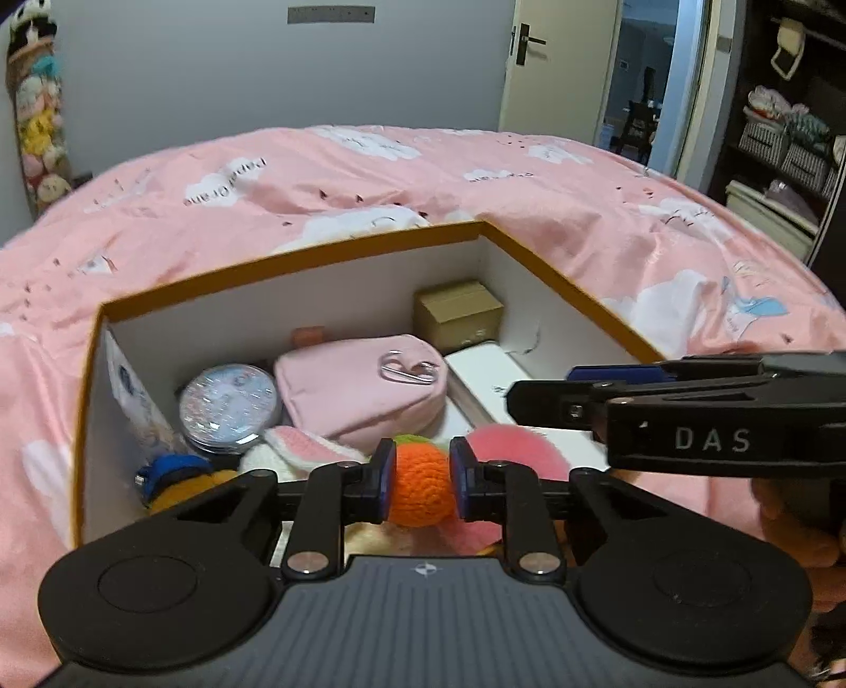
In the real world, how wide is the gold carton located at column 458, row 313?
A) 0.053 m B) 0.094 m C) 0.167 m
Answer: A
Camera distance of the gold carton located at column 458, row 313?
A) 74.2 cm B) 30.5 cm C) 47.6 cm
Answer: B
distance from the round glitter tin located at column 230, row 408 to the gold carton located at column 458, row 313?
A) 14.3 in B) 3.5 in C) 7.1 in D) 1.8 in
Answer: C
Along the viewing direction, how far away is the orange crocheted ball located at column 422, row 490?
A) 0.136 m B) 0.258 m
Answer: A
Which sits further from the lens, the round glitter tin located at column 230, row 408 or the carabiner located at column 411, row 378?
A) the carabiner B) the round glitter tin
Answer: A
